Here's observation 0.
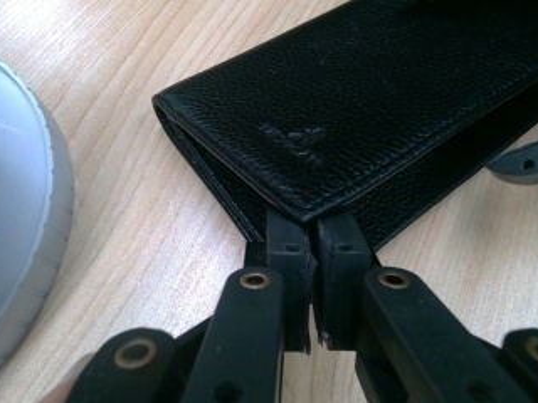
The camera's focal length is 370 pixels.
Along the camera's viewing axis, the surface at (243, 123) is 0.102 metres out.
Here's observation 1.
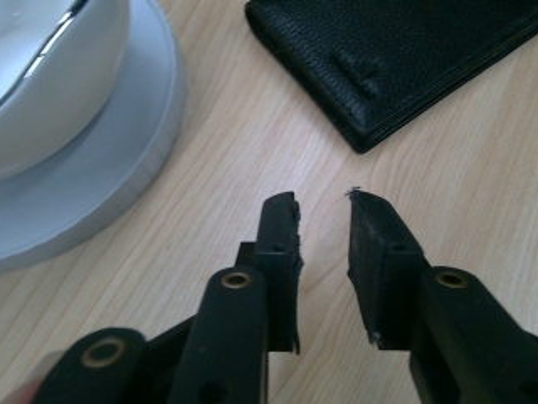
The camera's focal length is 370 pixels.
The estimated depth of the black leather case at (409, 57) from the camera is 0.162 metres.
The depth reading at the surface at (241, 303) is 0.066 metres.
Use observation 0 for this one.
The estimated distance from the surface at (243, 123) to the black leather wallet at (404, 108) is 0.045 metres.
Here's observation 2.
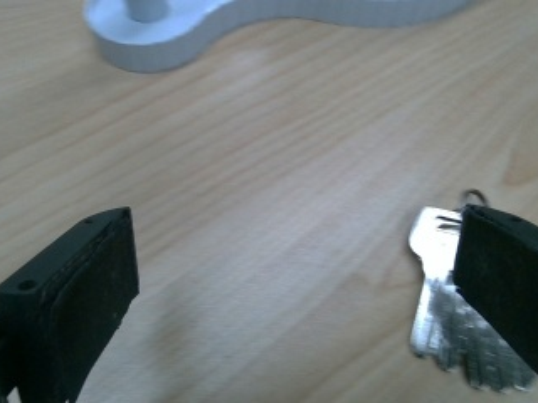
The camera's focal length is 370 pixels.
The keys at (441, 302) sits 0.124 metres from the camera.
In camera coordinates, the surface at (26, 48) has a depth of 0.175 metres.
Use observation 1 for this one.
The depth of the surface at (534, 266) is 0.144 metres.
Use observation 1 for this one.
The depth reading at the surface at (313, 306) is 0.145 metres.
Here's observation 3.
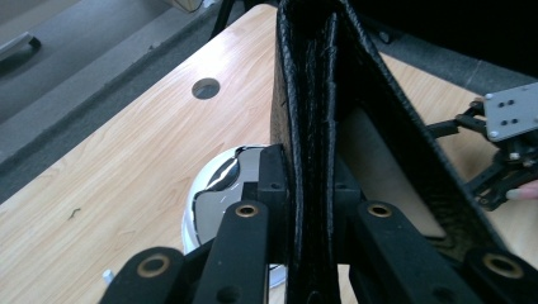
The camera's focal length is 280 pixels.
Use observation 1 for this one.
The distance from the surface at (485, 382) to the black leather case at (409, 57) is 0.149 metres.
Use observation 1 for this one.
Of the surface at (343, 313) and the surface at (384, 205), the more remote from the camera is the surface at (343, 313).
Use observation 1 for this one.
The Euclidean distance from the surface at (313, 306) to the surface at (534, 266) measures 0.092 metres.
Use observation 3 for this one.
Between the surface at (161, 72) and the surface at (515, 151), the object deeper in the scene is the surface at (161, 72).
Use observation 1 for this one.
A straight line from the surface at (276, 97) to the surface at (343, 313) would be 0.106 metres long.
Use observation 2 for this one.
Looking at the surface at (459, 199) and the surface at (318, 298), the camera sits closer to the surface at (318, 298).
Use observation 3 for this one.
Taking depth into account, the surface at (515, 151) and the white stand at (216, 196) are 0.298 metres apart.
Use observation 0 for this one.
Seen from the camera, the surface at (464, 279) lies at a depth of 0.133 metres.
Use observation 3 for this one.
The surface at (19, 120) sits 1.263 metres from the camera.
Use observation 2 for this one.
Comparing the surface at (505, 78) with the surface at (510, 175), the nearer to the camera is the surface at (510, 175).
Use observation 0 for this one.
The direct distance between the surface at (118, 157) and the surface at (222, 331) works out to 0.109 metres.
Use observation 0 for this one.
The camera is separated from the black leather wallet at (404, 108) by 0.102 metres.
